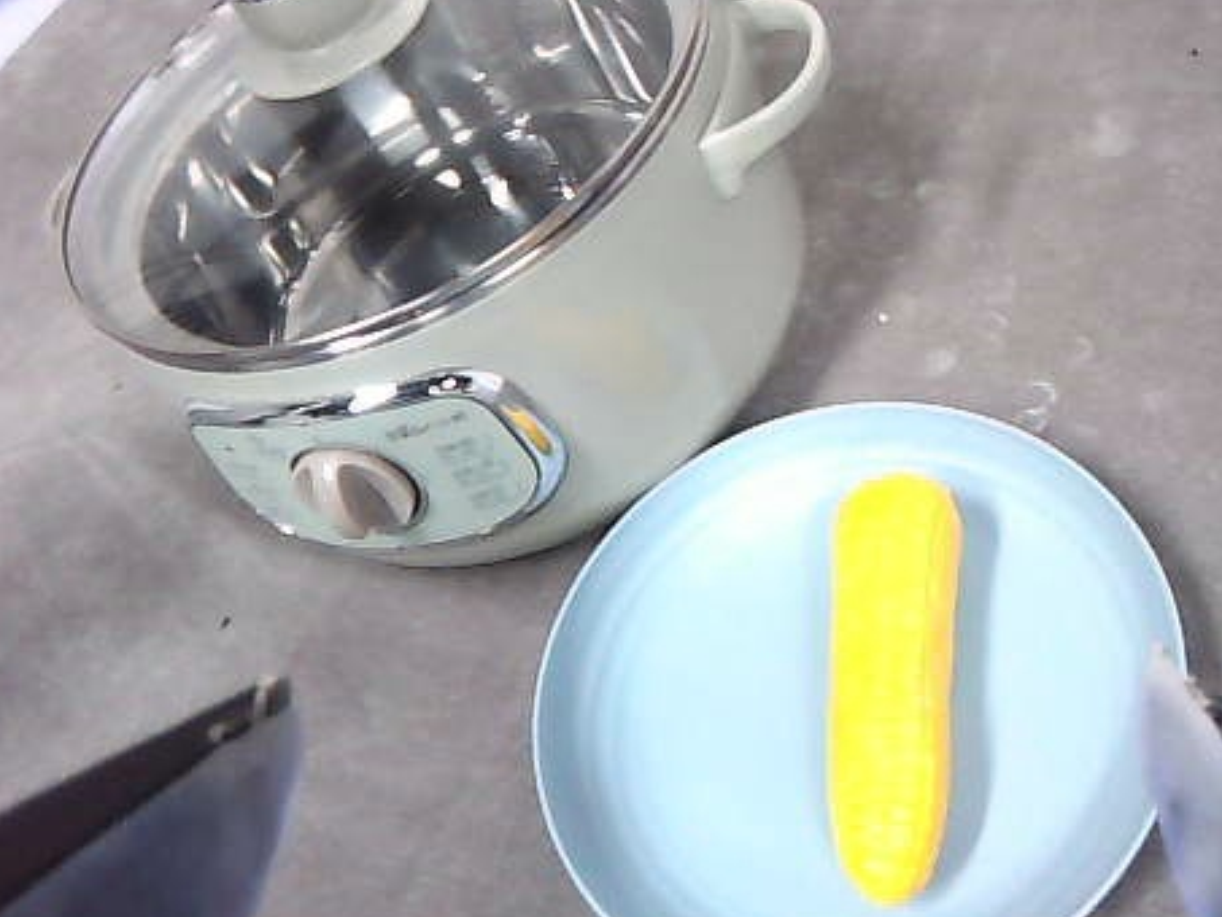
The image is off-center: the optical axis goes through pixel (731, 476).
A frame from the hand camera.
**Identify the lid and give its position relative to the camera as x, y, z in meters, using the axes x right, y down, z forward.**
-0.127, -0.158, 0.495

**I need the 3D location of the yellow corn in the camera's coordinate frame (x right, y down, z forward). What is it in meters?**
0.052, 0.014, 0.376

